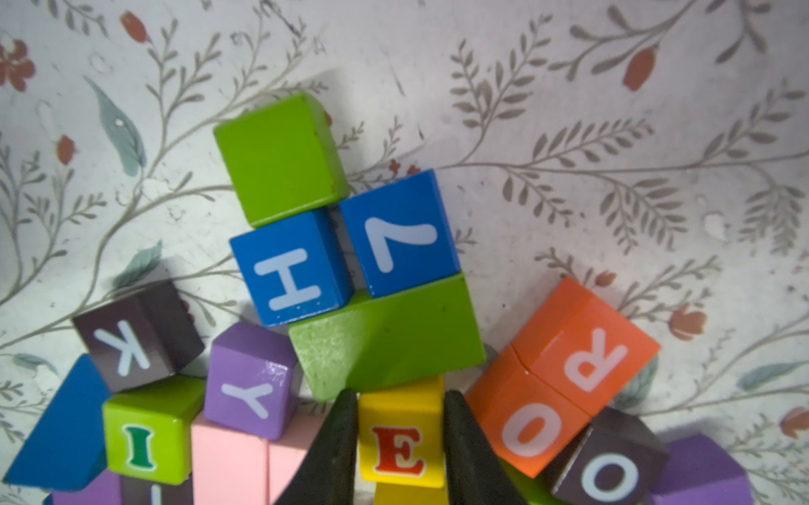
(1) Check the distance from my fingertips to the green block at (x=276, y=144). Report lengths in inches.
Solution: 3.5 inches
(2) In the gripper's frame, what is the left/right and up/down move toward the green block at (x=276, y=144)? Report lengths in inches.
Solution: left 1.4 inches and up 3.0 inches
